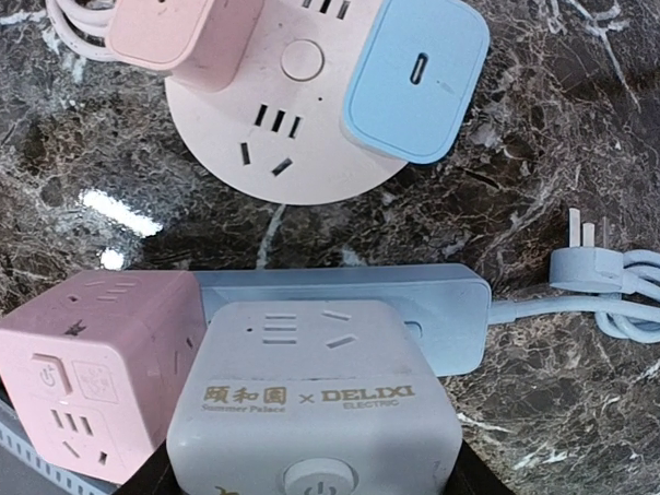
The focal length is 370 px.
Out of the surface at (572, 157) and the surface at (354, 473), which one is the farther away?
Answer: surface at (572, 157)
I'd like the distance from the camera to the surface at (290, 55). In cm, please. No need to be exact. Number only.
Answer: 11
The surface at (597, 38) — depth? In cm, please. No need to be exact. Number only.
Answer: 13
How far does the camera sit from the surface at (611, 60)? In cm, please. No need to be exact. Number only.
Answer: 13
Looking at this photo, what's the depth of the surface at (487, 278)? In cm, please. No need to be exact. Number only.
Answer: 16
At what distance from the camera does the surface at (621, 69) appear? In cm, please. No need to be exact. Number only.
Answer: 14
